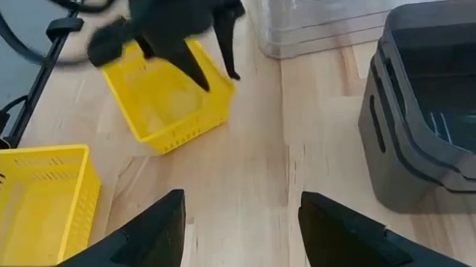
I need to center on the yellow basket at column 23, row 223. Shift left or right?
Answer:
left
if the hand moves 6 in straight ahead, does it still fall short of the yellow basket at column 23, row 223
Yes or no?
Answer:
yes
